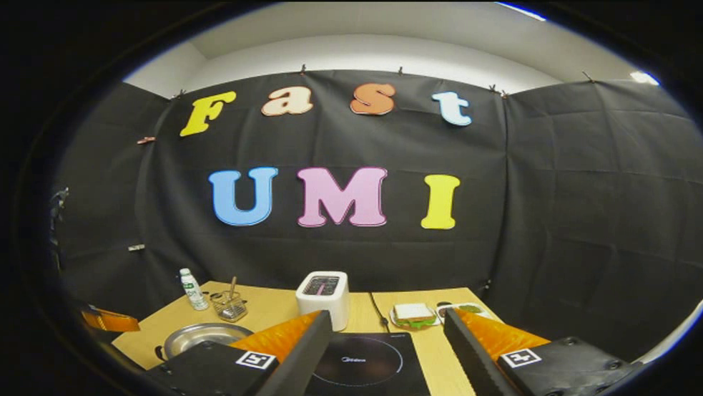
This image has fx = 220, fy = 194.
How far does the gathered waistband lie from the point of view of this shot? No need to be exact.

I can't find the gathered waistband in this picture.

What is the depth value of the spot at (x=392, y=212)? No need to be exact.

Approx. 35 in

camera to the cooktop distance pls
No need to be exact.

Approx. 10 in

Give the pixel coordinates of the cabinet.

I don't see any cabinet in this image.

